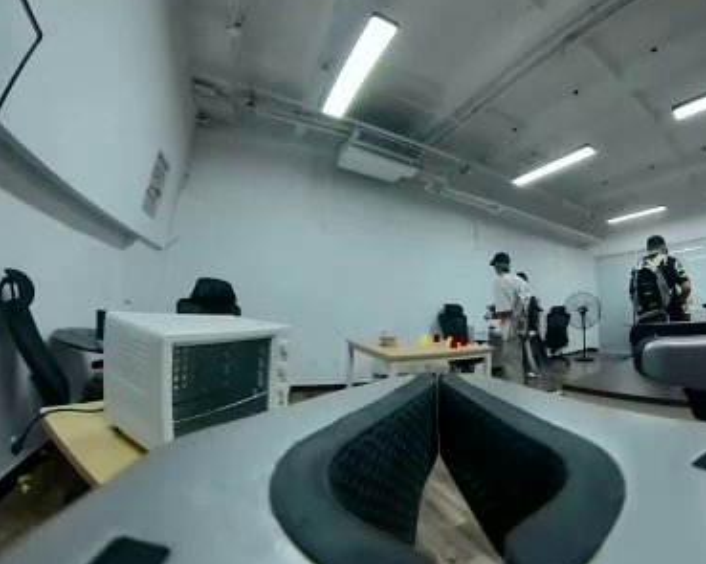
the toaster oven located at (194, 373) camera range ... 0.85 m
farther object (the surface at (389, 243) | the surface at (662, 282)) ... the surface at (389, 243)
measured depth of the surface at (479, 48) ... 1.92 m
